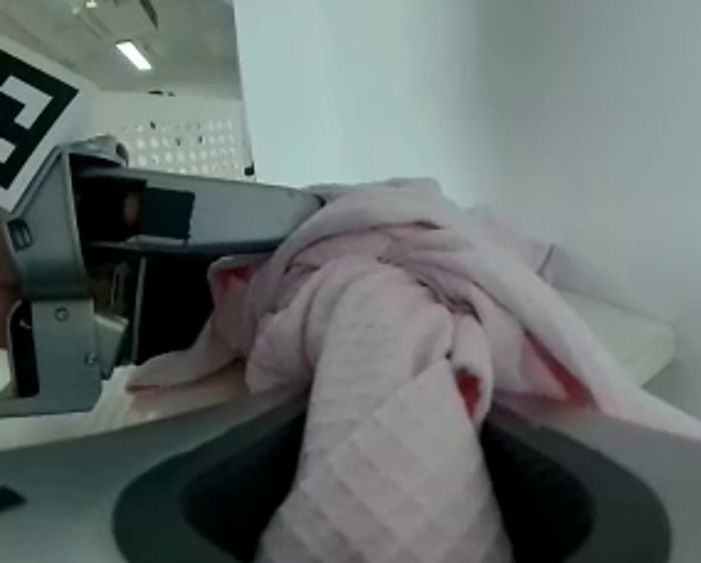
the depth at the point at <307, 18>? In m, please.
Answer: about 0.765 m
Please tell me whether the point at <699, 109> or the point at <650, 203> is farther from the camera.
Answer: the point at <650, 203>
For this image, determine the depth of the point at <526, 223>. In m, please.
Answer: about 0.283 m
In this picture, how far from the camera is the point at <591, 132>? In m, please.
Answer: about 0.192 m
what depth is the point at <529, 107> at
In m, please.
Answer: about 0.235 m
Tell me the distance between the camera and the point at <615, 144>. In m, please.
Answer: about 0.177 m
